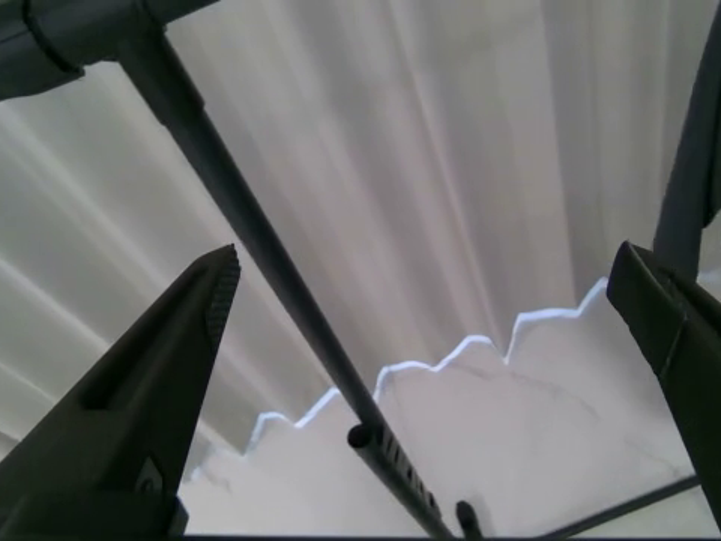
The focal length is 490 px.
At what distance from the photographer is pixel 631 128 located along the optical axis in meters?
0.981

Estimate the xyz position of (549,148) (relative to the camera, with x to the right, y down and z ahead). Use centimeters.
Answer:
(38.6, -24.9, 97.7)

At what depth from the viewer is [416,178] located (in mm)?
975

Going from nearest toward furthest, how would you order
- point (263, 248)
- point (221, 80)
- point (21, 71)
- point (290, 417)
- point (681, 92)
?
point (21, 71)
point (263, 248)
point (221, 80)
point (681, 92)
point (290, 417)

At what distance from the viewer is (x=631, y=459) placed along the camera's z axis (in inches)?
39.58

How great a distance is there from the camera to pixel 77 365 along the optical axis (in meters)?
1.064

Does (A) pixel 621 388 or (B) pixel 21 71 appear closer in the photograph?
(B) pixel 21 71

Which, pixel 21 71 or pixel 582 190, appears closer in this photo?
pixel 21 71

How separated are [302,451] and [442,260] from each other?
0.631 m

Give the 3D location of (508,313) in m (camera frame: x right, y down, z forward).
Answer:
(0.392, 0.114, 1.270)

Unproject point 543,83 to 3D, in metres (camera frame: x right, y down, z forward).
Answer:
(0.340, -0.347, 0.889)

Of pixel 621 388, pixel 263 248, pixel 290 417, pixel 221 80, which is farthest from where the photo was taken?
pixel 290 417

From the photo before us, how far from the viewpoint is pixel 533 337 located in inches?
50.71

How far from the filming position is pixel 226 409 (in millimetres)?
1276

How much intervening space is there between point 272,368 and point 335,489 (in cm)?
33.3

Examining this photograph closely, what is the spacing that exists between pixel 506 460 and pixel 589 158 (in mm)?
697

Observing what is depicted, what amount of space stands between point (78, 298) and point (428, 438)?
0.838 m

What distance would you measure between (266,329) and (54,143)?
1.850 feet

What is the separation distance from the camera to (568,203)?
107.7 centimetres

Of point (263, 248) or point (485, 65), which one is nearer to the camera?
point (263, 248)

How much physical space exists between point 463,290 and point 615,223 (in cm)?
39.9

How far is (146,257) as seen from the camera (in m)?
0.965

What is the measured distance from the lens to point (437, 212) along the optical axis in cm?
103.7
